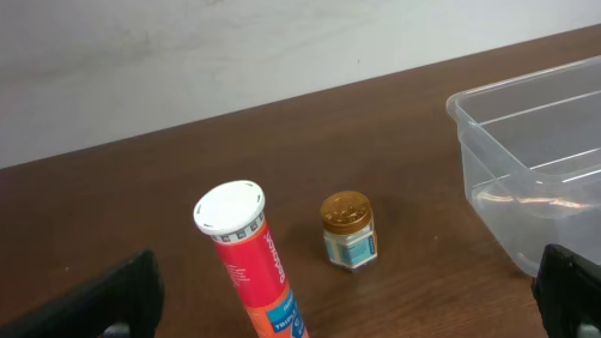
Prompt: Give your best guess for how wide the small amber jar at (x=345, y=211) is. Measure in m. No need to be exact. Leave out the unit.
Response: 0.04

